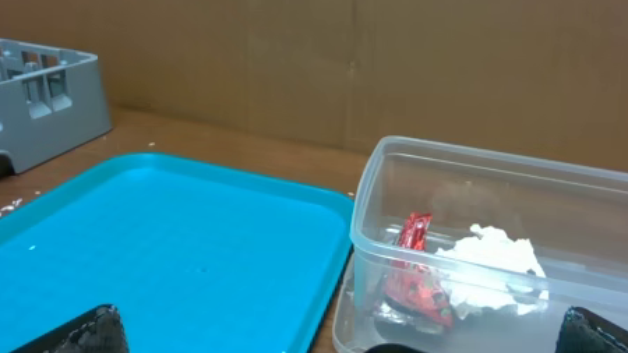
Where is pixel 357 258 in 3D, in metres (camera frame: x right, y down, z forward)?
(0.027, 0.050, 0.276)

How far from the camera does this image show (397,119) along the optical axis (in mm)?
607

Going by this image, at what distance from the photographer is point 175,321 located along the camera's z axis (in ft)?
1.114

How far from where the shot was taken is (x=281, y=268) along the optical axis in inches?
15.72

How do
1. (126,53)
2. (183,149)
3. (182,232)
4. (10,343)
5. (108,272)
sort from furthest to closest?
(126,53), (183,149), (182,232), (108,272), (10,343)

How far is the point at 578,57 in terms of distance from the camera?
0.502 m

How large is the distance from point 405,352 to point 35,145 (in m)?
0.485

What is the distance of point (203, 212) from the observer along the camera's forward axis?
0.469 meters

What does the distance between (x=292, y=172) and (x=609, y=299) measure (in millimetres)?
391

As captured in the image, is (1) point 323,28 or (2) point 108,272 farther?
(1) point 323,28

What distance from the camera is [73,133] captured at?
1.942 feet

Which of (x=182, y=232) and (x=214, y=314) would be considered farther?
(x=182, y=232)

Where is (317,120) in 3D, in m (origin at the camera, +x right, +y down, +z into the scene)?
(0.006, -0.080, 0.645)

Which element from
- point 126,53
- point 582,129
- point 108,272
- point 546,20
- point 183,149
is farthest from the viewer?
point 126,53

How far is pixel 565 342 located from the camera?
0.090 m

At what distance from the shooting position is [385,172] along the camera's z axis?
0.418 metres

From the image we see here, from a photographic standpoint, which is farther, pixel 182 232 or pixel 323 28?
pixel 323 28

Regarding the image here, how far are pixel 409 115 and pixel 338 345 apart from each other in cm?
36.0

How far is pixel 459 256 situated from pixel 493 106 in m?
0.263

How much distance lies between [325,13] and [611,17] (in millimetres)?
332

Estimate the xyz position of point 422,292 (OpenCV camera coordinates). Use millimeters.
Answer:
(66, 71, 275)

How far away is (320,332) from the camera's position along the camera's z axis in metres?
0.340

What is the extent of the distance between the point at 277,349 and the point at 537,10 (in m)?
0.454
